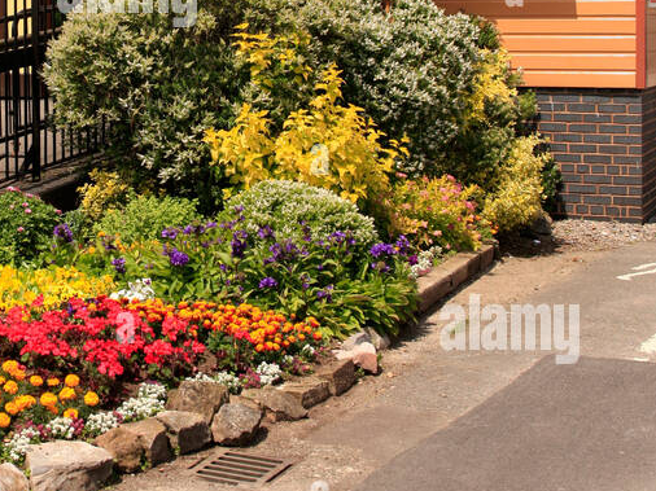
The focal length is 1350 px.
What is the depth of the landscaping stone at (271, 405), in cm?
680.1
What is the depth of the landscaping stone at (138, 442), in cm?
607.8
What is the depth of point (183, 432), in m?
6.316
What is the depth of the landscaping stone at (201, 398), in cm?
660.2
